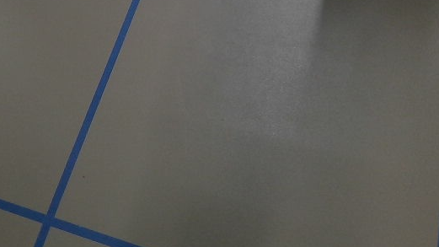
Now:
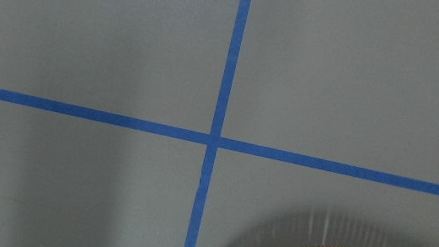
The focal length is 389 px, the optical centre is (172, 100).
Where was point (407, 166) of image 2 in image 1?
out of view
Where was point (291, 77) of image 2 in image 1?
out of view
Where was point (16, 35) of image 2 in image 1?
[239, 226]
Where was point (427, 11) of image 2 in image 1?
out of view
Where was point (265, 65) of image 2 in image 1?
out of view
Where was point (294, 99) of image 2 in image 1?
out of view
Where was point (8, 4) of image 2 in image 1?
[233, 197]
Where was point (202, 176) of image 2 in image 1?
out of view
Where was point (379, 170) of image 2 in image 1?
out of view
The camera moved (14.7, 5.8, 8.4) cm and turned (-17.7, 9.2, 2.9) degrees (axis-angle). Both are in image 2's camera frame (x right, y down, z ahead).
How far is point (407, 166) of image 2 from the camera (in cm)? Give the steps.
Same point in image 1: out of view, so can't triangulate
Depth ≈ 36.6 cm
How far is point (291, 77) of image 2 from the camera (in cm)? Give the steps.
Same point in image 1: out of view, so can't triangulate
Depth ≈ 36.4 cm
